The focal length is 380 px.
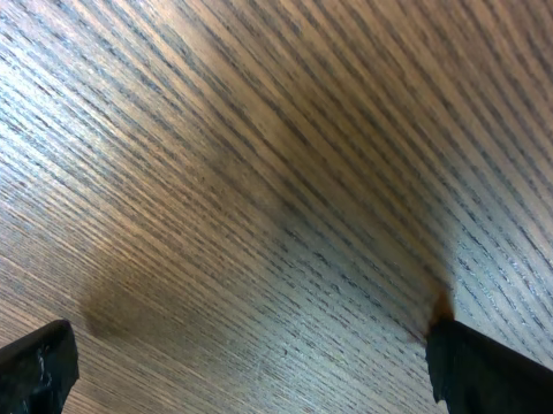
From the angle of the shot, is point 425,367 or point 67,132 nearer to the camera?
point 67,132

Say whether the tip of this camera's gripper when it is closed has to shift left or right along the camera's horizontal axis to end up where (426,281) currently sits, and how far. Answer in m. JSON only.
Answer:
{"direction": "right", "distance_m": 0.041}

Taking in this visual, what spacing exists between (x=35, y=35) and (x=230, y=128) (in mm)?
40

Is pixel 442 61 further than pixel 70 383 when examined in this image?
No

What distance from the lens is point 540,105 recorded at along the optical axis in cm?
7.2

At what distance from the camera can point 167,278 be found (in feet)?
0.30

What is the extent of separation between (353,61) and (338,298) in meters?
0.06

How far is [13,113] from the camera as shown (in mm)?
73

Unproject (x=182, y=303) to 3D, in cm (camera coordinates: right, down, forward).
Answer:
(-2.5, 2.5, 9.7)

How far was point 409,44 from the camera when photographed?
0.220 feet

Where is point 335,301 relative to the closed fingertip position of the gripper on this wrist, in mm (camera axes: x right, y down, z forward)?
(20, -10, 1)

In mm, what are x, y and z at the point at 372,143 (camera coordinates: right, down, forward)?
(19, -13, 76)

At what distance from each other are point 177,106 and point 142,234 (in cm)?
3.2

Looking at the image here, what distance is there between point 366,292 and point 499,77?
0.05 m

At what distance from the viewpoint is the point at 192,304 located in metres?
0.10

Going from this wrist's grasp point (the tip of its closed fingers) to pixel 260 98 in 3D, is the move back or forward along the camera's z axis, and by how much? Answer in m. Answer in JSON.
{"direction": "back", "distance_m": 0.023}

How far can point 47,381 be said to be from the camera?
3.19 inches

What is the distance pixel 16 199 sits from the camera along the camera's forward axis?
8.2 cm

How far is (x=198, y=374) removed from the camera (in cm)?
11.0

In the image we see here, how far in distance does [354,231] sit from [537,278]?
4.7cm

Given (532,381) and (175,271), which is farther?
(175,271)

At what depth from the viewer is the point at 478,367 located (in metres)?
0.08

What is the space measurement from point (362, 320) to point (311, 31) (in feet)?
0.23

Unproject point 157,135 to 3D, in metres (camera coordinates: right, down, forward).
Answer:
(-0.024, -0.015, 0.075)

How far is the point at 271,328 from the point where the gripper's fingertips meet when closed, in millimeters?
7
